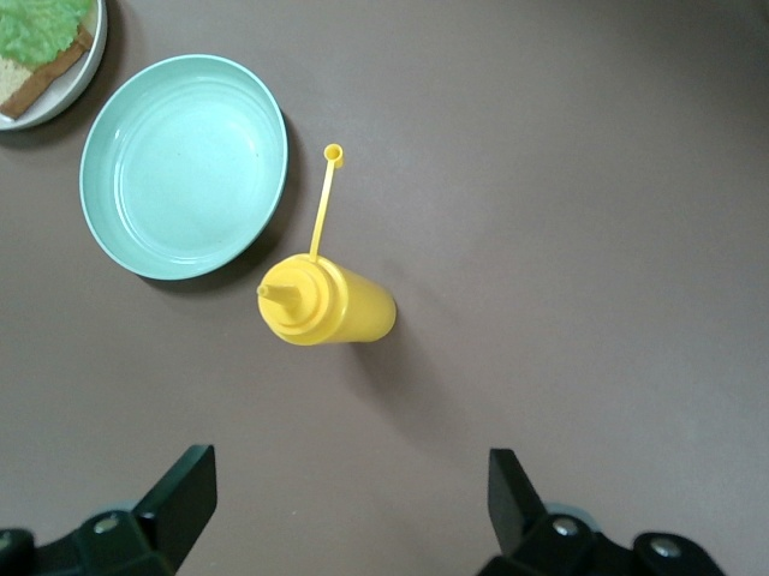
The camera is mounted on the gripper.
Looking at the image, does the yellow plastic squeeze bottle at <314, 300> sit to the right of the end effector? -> no
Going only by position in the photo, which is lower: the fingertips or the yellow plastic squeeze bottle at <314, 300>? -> In the photo, the fingertips appear lower than the yellow plastic squeeze bottle at <314, 300>.
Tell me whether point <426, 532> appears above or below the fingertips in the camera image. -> In the camera image, point <426, 532> is below the fingertips.
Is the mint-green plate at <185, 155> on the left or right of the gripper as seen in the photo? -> Hmm, left.
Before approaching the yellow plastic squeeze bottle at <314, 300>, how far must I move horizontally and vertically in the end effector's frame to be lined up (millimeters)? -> It's 24 mm to the left and 48 mm up in the gripper's frame.
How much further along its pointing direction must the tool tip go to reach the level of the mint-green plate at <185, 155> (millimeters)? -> 274 mm or so.
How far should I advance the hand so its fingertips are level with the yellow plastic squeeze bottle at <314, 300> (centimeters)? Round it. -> Close to 6 cm.
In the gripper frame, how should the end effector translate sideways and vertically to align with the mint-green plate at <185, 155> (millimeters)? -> The sideways and vertical offset from the gripper's axis to the mint-green plate at <185, 155> is 169 mm to the left and 151 mm up.
